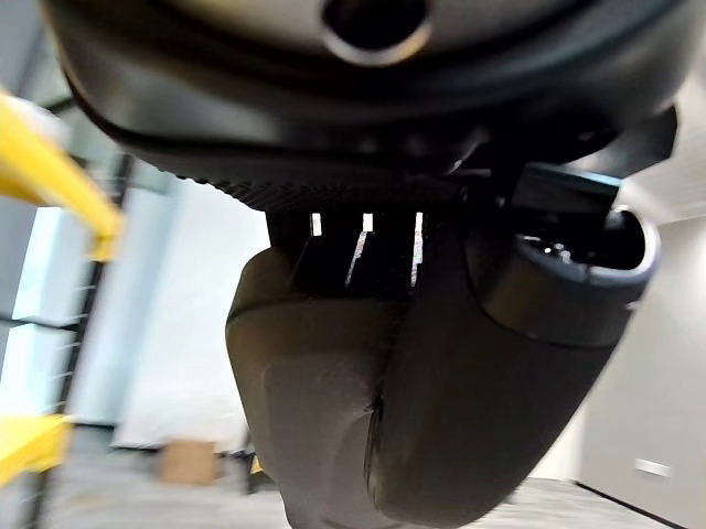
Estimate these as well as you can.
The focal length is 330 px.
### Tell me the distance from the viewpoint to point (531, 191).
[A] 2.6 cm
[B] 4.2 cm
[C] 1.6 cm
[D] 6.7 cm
D

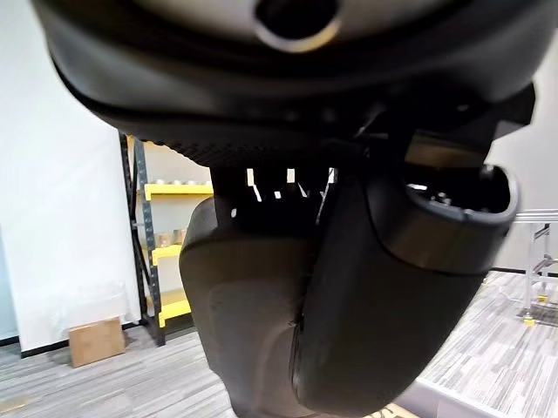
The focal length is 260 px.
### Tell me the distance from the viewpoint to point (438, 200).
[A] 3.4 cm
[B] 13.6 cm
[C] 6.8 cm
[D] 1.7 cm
C

